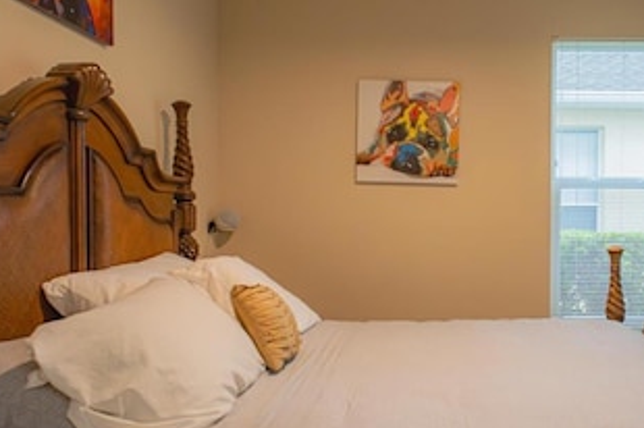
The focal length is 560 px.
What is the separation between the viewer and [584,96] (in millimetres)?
3153

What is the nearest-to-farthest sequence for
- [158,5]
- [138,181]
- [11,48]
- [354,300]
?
[11,48] → [138,181] → [158,5] → [354,300]

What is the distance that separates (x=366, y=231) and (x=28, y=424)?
2.27 meters

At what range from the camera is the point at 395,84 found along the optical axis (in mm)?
3293

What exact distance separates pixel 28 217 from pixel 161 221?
0.83 m

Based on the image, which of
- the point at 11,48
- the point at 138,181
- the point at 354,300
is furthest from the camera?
the point at 354,300

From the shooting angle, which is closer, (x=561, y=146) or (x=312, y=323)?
(x=312, y=323)

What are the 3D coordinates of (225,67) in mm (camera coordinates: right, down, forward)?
(-522, -861, 3520)

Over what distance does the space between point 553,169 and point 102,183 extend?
238 cm

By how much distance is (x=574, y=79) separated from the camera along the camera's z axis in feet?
10.4

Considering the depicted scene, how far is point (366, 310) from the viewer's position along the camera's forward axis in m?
3.37

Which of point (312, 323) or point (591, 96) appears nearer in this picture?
point (312, 323)

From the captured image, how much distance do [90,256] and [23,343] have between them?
60 cm

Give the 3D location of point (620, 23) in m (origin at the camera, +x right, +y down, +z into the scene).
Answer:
(1.79, -1.15, 3.07)

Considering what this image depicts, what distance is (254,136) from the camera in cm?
348

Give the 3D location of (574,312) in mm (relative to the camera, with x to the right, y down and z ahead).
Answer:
(1563, 613, 3185)

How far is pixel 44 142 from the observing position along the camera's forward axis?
5.86 ft

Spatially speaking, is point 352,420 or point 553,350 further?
point 553,350

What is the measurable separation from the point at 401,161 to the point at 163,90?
131 centimetres

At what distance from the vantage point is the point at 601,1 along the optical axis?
3088mm

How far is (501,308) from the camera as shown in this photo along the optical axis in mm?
3211

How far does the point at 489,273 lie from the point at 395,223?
640 millimetres

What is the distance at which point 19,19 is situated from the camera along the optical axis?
1.88 m
